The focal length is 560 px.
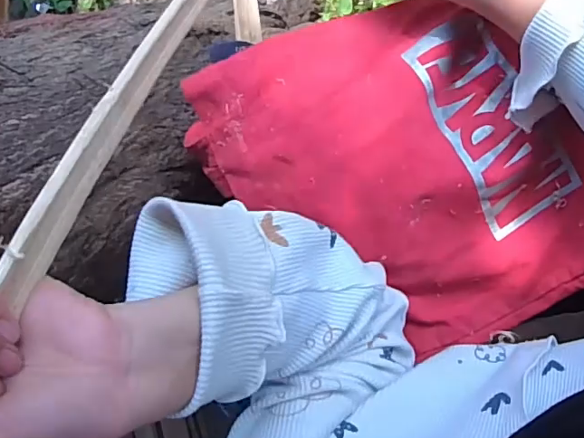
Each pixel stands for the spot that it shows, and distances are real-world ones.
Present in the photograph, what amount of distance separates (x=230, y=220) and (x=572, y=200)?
27.1 cm

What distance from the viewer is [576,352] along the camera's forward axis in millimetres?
315

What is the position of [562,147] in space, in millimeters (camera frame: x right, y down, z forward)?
(207, -49, 389)

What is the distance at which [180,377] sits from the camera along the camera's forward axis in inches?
9.00

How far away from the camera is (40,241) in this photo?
0.210 meters

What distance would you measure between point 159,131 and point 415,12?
237mm

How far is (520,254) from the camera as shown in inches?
15.82

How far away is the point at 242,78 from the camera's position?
385 mm

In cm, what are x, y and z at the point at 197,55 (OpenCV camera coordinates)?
(-10.4, -17.4, 57.5)

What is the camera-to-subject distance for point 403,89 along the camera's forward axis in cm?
38.0

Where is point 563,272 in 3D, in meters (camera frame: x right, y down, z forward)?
(0.210, 0.049, 0.400)

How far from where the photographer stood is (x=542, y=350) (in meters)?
0.334

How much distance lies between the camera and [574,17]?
0.292 metres

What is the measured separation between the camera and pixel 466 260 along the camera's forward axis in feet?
1.338
